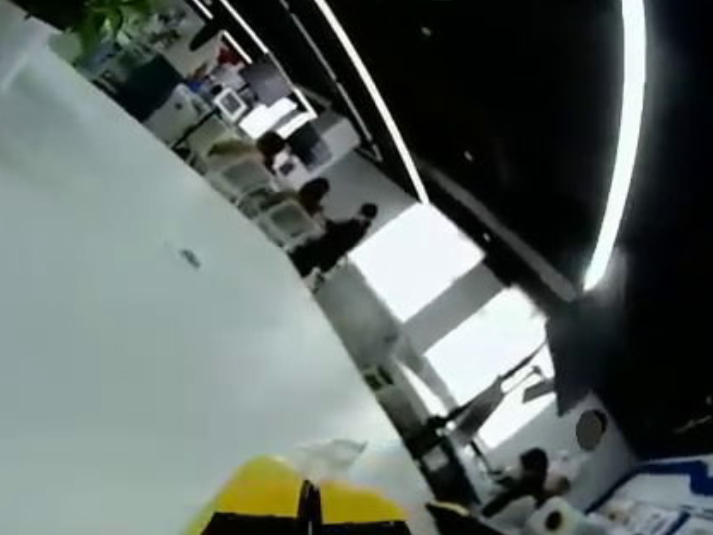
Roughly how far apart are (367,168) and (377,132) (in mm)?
997

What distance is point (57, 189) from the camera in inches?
12.06

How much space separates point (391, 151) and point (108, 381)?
6.524m

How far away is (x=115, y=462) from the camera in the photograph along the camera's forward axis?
0.174m

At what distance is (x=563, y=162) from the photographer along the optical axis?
2849mm

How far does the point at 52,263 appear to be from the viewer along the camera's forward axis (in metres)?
0.238

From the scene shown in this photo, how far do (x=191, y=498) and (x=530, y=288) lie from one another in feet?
18.081

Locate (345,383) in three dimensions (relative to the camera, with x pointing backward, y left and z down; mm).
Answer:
(-849, 24, 279)

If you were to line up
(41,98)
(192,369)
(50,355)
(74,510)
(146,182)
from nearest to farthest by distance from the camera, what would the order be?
(74,510) → (50,355) → (192,369) → (41,98) → (146,182)

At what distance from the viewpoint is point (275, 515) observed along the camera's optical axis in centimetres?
7.5

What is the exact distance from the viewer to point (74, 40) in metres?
1.709

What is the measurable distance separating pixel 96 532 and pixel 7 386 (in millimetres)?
104

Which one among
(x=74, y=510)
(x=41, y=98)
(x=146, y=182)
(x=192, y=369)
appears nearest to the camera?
(x=74, y=510)

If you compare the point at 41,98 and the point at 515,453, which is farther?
the point at 515,453

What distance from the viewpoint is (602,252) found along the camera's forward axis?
90.78 inches

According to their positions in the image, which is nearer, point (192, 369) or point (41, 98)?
point (192, 369)

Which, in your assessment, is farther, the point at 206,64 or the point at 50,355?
the point at 206,64

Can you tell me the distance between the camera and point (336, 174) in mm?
7178

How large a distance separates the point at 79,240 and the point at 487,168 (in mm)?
4421

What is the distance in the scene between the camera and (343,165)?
723.1cm

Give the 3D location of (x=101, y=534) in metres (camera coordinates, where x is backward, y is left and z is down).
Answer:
(-0.124, 0.140, 0.148)

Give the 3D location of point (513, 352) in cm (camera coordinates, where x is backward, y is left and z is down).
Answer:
(-469.1, -223.6, 112.5)

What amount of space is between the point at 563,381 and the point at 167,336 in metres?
1.207
